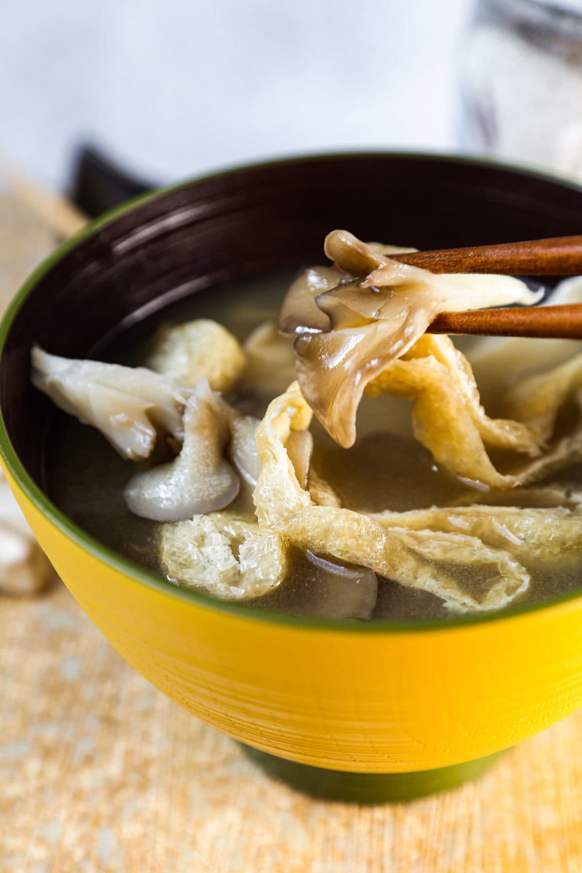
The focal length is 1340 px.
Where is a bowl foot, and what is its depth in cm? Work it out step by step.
Location: (369, 781)
Edge pixels: (249, 757), (476, 778)
Apparent span = sqrt((476 - 249)**2 + (778 - 757)**2) = 228 px
Physical span ~ 4.9 cm
Distance from the camera = focal length * physical span / apparent span = 1340 * 4.9 / 228 = 28.8 cm
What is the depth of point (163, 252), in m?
0.327
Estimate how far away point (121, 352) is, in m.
0.322
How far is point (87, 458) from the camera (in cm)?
29.4
